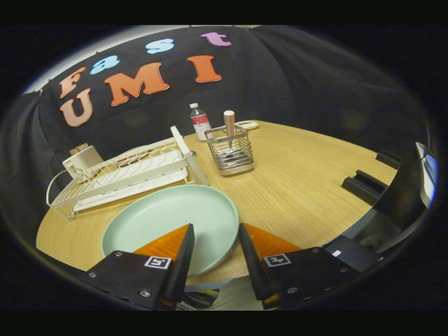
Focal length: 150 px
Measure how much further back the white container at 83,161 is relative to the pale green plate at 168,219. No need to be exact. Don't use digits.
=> twenty-five centimetres
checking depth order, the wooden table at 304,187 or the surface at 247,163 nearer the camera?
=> the wooden table at 304,187
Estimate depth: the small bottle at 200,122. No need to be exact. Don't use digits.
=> fifty-three centimetres
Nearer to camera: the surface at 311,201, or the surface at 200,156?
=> the surface at 311,201
